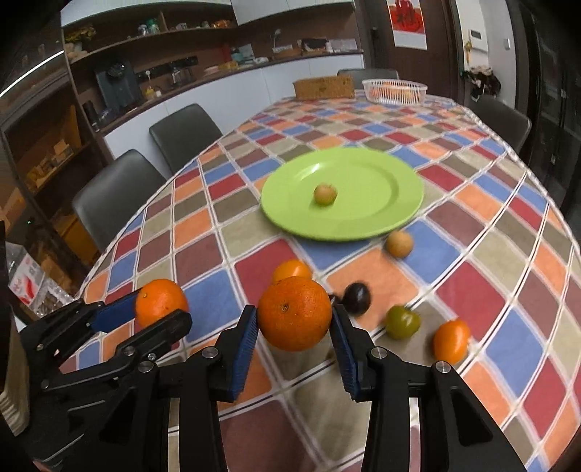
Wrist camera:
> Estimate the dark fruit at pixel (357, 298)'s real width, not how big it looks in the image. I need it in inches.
0.9 inches
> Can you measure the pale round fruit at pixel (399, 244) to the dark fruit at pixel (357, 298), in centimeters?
7.0 centimeters
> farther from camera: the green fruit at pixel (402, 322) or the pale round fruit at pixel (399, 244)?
The pale round fruit
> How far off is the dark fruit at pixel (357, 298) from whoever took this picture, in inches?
6.4 inches
